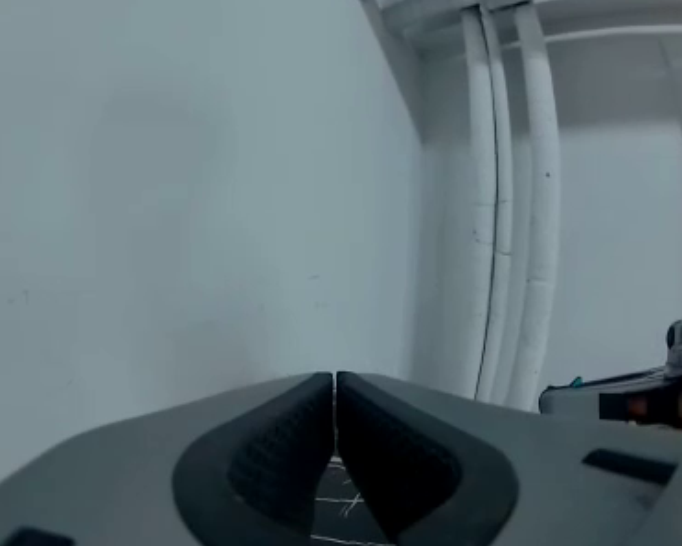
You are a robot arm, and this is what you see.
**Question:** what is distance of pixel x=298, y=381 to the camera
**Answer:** 4.2 in

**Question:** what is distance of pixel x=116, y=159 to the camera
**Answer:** 13.3 in

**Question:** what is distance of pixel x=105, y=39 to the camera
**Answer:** 10.5 in

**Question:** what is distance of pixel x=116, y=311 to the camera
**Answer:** 14.7 in

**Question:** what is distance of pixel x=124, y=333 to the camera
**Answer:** 15.1 in

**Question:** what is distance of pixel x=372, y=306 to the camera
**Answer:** 37.9 in

